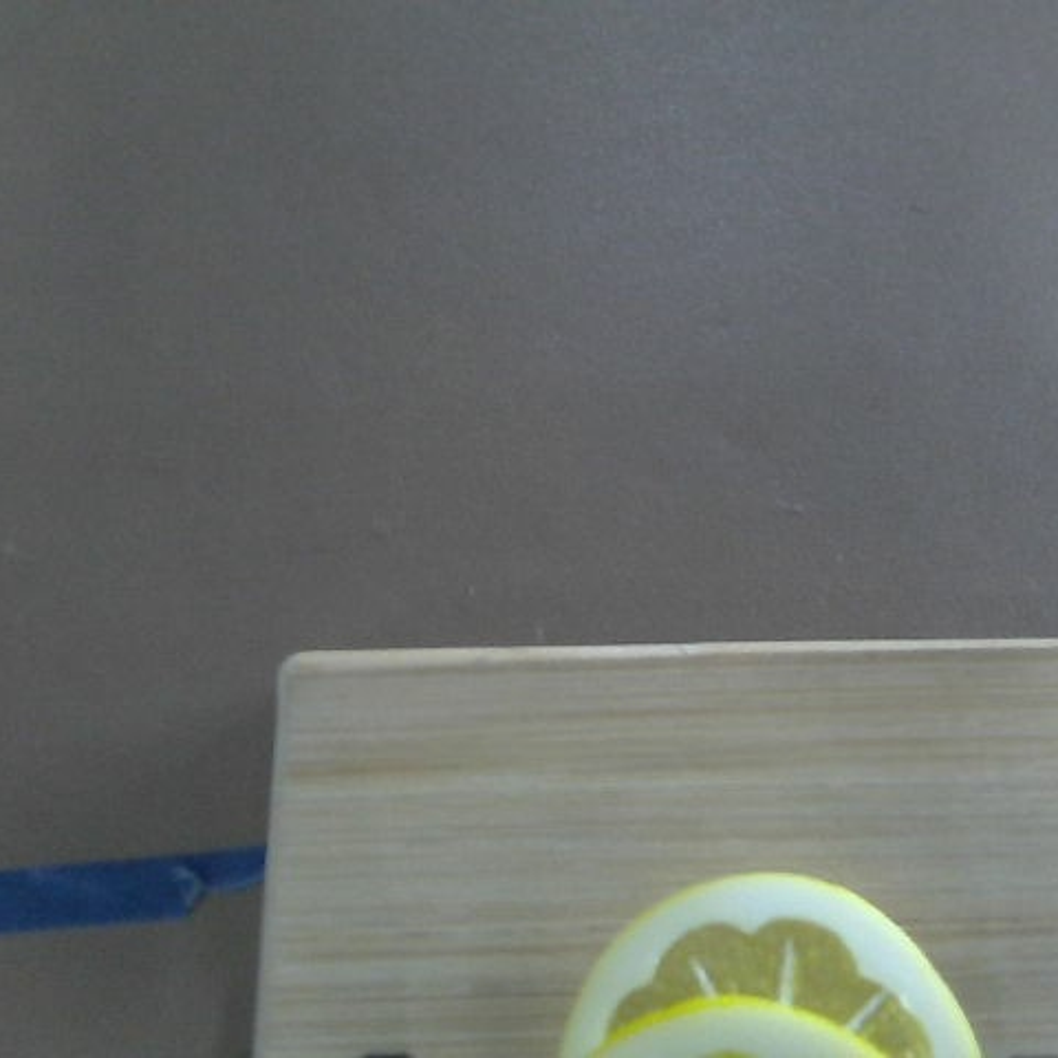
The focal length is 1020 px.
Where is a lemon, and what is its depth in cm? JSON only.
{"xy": [796, 942], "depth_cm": 12.8}
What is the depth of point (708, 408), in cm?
19.1
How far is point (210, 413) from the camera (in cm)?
18.9
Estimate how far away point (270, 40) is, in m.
0.210
